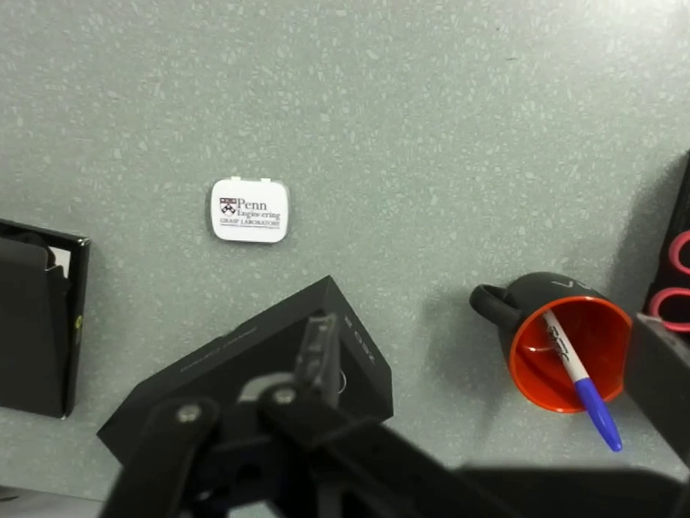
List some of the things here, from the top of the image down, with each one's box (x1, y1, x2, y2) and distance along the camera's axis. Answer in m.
1. black mug: [469, 272, 631, 413]; 0.423 m
2. black box: [98, 276, 393, 464]; 0.391 m
3. blue marker: [543, 310, 622, 452]; 0.382 m

